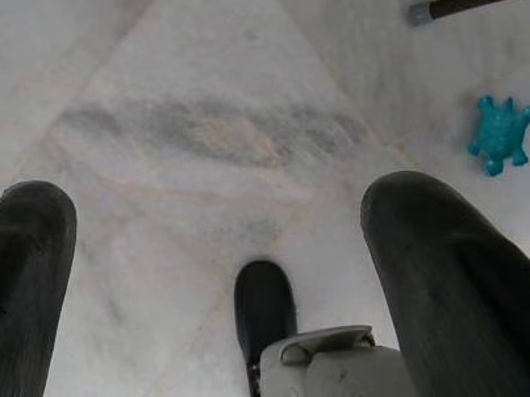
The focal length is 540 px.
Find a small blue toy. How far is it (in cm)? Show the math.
Pixel: (500, 137)
Edges: (496, 175), (511, 99)
Size in the image = √((511 − 496)² + (175 − 99)²) = 77 px
Physical size ≈ 8.9 cm
Distance from the camera = focal length × physical size ÷ size in the image = 540 × 8.9 ÷ 77 = 62.4 cm
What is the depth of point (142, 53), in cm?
68.6
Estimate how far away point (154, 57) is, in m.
0.68
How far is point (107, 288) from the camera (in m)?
0.67
